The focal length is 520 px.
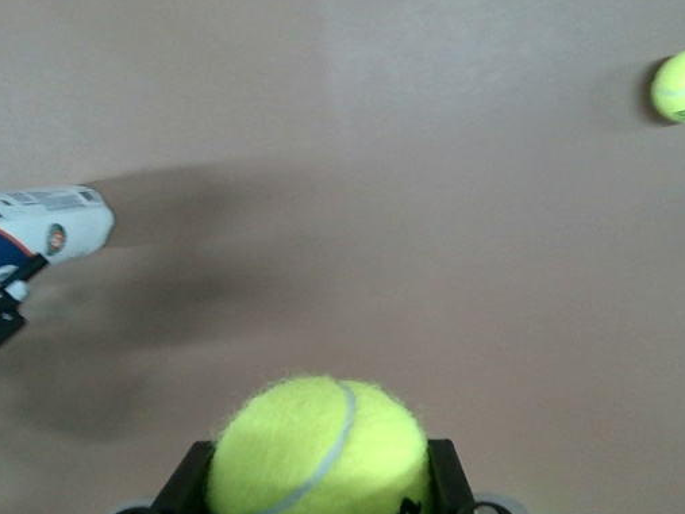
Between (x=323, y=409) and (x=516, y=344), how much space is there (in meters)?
0.516

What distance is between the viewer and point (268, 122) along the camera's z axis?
540 millimetres

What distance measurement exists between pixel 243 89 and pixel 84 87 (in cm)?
16.0

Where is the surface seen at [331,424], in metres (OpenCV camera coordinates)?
(-0.003, 0.043, 0.134)

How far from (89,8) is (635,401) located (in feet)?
2.437

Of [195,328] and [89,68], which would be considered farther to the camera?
[195,328]

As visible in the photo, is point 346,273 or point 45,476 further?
point 45,476

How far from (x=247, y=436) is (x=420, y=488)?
4.7 centimetres

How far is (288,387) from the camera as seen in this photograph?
15.1 centimetres

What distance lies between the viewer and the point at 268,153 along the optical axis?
0.549 m

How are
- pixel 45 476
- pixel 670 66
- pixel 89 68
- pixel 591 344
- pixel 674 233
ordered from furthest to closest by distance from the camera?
1. pixel 45 476
2. pixel 591 344
3. pixel 674 233
4. pixel 89 68
5. pixel 670 66

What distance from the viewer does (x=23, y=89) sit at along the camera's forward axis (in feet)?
1.753

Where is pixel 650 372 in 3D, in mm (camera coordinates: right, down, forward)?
(373, 140, 614)

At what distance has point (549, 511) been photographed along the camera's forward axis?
674 mm

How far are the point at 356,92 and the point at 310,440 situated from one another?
0.453 metres

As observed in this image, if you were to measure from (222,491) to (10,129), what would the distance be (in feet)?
1.810

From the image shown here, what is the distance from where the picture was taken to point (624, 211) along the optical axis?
560 mm

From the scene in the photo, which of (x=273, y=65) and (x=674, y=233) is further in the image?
(x=674, y=233)

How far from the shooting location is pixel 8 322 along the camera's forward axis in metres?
0.405

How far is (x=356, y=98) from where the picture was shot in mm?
532

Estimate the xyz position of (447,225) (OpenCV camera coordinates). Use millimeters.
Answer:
(115, -34, 567)

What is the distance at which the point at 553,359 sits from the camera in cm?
61.0

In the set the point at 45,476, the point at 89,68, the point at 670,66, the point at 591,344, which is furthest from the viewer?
the point at 45,476
